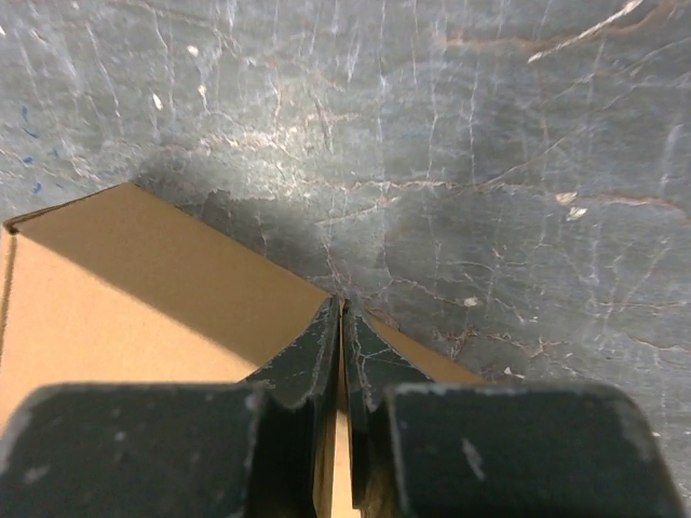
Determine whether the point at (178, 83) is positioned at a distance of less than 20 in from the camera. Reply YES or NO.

YES.

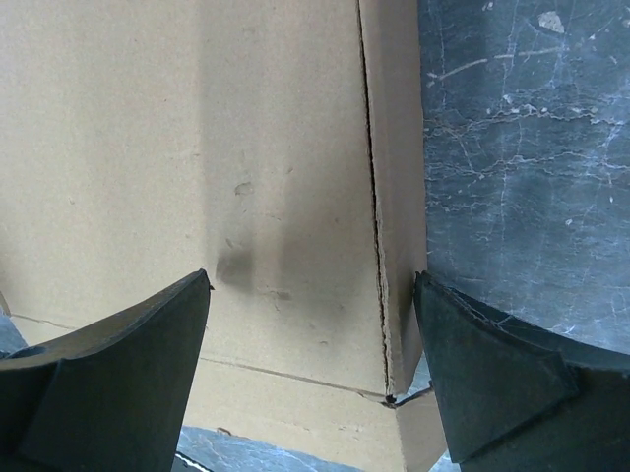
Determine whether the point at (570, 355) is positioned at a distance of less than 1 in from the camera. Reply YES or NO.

NO.

